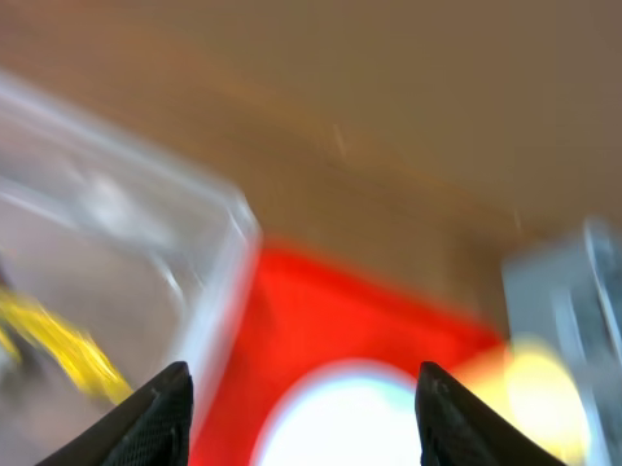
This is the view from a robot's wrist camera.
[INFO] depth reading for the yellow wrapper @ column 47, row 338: 0.258 metres.
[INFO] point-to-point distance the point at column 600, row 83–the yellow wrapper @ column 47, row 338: 0.521 metres.
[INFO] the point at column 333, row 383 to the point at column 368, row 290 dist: 0.107 metres.
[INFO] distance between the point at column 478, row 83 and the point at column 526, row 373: 0.287 metres.
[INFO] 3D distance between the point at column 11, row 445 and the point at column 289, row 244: 0.245 metres.
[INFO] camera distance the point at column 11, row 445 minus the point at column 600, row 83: -0.177 metres.
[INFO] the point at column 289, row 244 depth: 0.393 metres.
